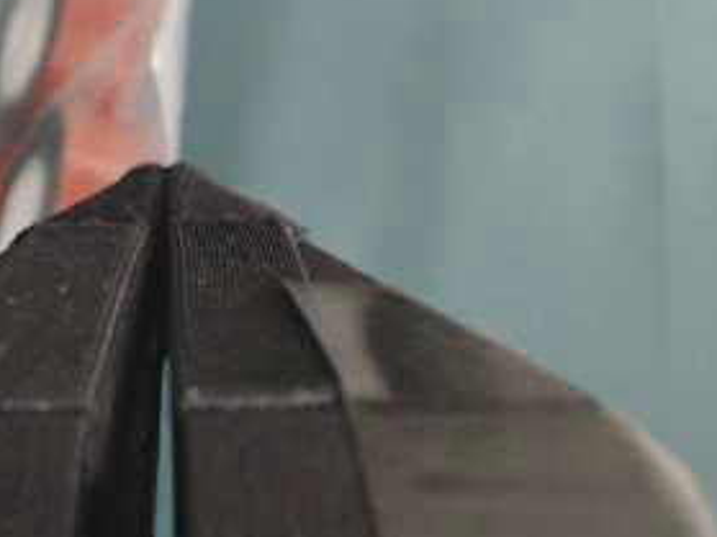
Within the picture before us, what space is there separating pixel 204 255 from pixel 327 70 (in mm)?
432

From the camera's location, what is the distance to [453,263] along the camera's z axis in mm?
514

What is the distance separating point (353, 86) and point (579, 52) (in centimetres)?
10.1

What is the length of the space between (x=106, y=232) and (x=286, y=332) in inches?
1.24

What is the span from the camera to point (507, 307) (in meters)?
0.512

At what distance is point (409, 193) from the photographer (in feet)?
1.719

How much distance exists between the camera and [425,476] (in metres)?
0.076

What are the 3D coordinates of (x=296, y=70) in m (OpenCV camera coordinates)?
(-0.020, -0.065, 0.538)

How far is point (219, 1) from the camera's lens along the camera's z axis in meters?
0.543

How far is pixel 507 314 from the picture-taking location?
1.674 feet

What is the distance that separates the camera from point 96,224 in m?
0.127

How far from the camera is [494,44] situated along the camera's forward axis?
58.4 cm

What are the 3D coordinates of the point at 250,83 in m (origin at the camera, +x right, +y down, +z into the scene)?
(-0.035, -0.060, 0.526)

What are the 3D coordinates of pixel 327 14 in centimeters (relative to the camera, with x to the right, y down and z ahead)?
(-1.0, -8.7, 56.0)

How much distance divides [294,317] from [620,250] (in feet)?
1.488

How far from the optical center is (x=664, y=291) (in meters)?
0.542

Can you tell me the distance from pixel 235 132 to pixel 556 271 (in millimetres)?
111
